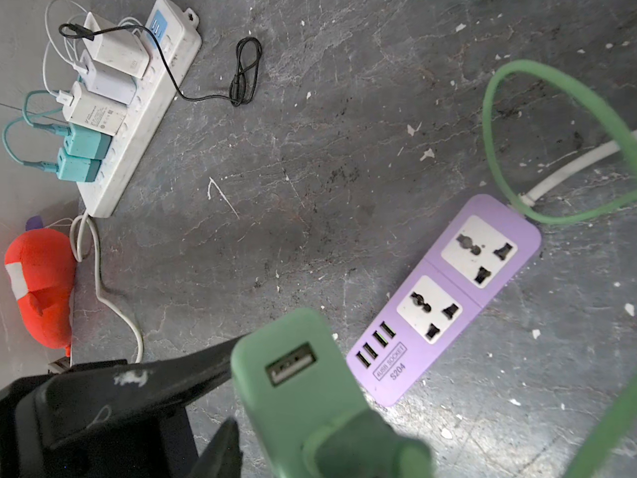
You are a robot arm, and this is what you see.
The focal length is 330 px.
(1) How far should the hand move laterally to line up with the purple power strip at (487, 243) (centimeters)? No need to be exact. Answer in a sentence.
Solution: Centering the tool tip on the purple power strip at (487, 243) calls for a sideways translation of 12 cm right.
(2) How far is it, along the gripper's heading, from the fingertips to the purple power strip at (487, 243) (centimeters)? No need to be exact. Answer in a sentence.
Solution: Moving straight along its axis, the tool tip reaches the level of the purple power strip at (487, 243) after 13 cm.
